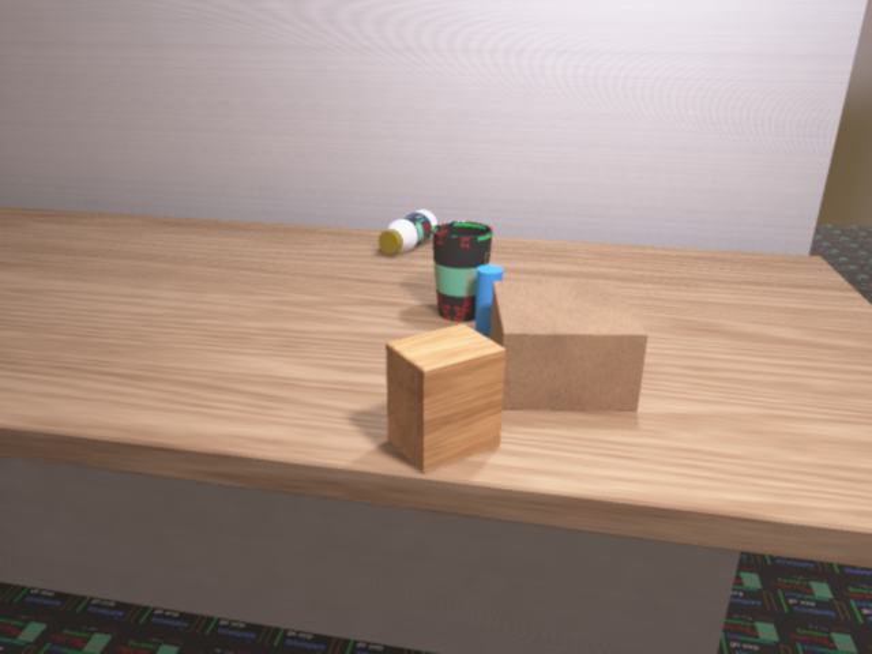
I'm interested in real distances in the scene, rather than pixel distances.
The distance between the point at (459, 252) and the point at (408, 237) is 244 millimeters.
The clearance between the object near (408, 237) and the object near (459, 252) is 172 millimeters.
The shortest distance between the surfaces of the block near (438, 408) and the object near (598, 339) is 32 millimeters.
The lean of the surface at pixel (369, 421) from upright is 90 deg.
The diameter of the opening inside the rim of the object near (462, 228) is 56 millimeters.
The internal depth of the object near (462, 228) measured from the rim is 86 millimeters.
